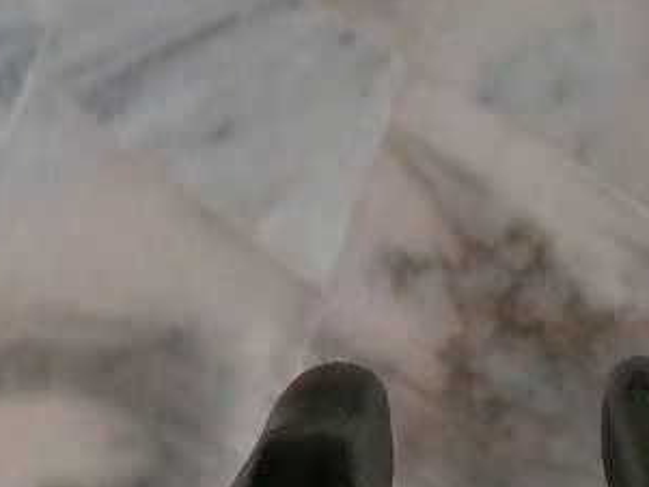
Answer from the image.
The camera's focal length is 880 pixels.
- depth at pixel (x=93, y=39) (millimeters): 822
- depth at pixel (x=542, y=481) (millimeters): 652
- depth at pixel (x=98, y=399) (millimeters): 721
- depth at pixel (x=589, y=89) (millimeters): 744
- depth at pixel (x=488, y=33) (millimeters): 772
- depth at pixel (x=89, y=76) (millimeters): 811
